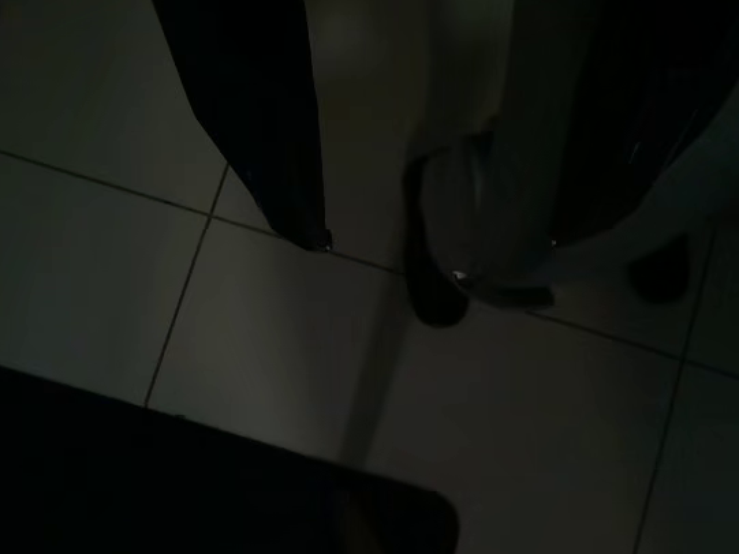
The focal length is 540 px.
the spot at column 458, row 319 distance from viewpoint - 64.6 centimeters
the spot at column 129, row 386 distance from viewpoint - 65.1 centimeters
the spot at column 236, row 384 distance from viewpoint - 64.7 centimeters
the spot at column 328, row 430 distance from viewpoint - 63.5 centimeters
